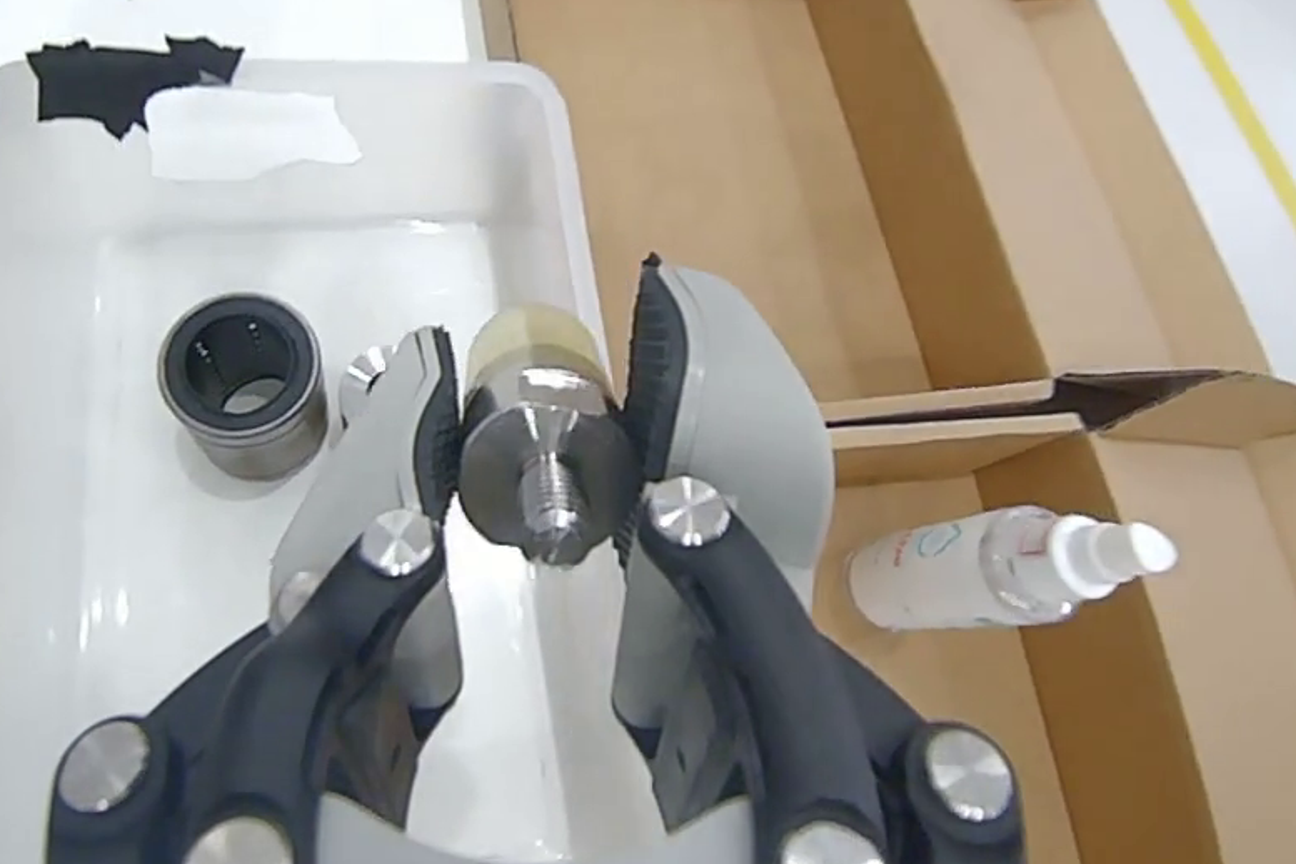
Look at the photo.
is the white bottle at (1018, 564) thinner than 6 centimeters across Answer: Yes
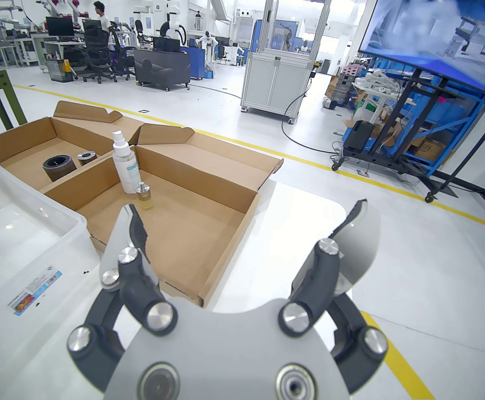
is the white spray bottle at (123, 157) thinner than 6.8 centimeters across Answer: Yes
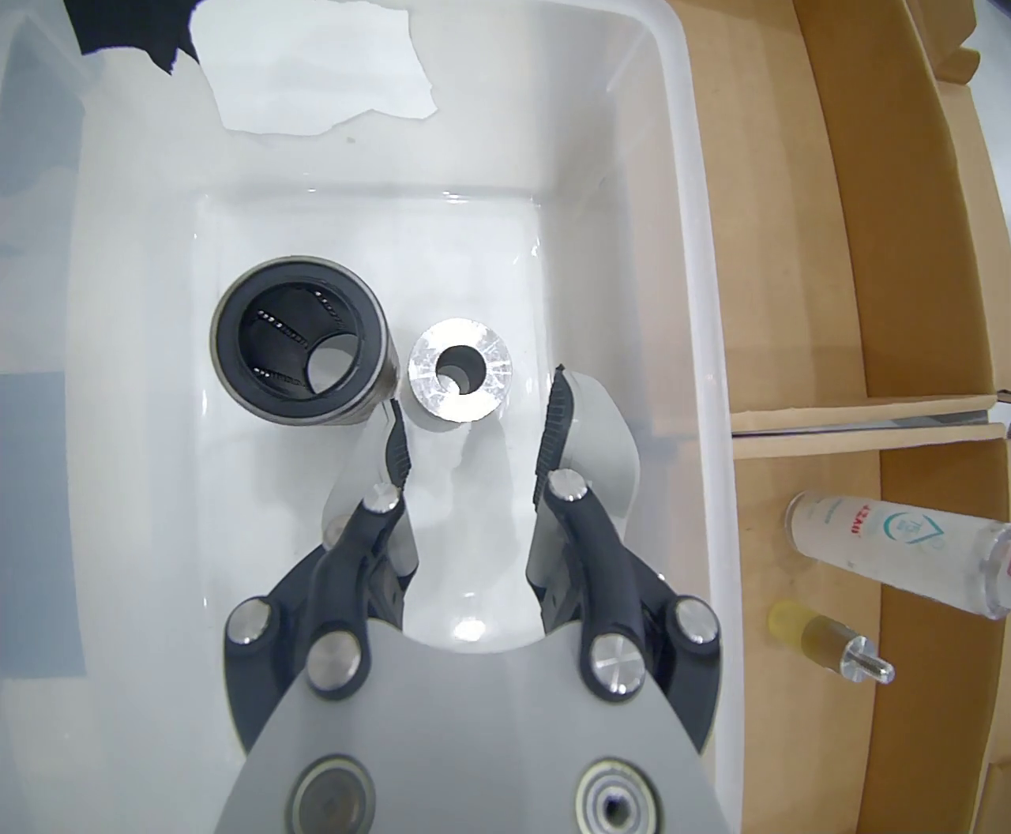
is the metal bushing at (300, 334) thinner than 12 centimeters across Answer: Yes
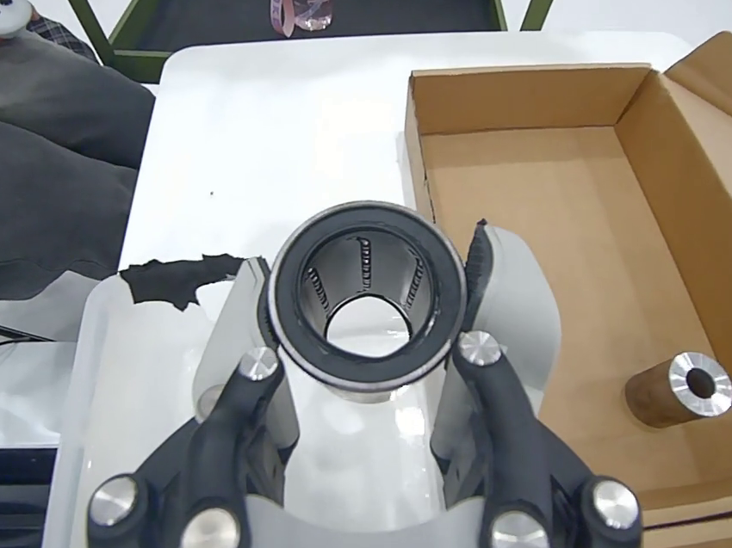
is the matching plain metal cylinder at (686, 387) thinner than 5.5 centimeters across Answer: Yes
